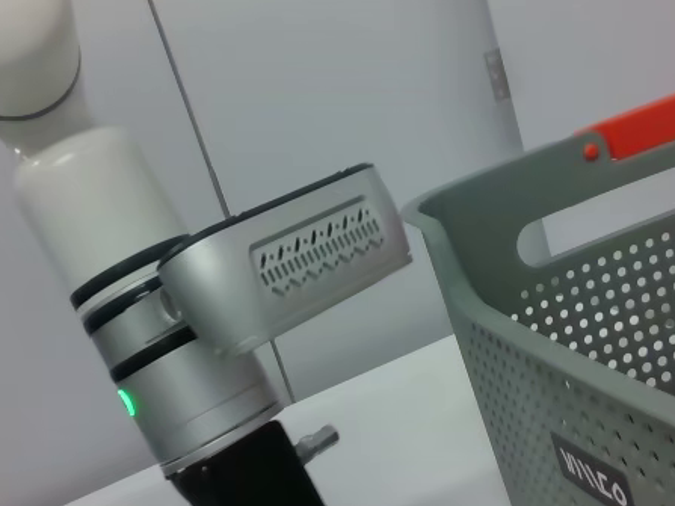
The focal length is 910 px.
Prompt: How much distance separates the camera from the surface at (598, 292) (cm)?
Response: 53.4

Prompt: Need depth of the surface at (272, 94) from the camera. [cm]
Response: 77.7

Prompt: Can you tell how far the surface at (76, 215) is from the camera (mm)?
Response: 388

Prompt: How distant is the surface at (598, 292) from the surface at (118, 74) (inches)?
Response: 16.5

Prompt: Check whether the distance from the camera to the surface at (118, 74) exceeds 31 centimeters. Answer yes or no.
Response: Yes

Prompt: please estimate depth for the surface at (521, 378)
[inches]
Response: 15.4

